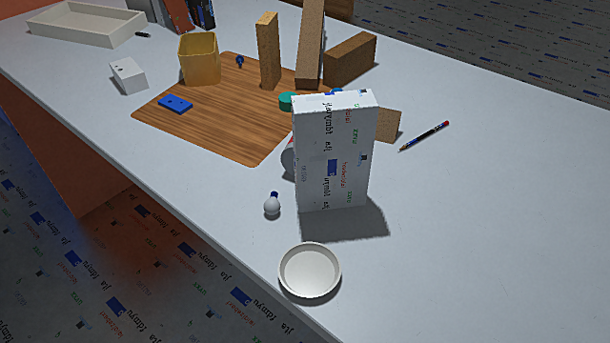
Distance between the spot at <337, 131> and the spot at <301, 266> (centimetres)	19
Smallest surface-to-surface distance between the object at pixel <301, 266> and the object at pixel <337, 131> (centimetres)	6
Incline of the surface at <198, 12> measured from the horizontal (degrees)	89
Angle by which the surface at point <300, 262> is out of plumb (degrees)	90
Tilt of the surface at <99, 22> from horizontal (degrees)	0
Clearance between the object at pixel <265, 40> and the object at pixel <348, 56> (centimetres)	10
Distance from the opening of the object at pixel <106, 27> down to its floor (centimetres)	3
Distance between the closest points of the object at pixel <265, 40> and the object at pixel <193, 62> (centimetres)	10
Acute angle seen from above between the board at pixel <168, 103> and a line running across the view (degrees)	35
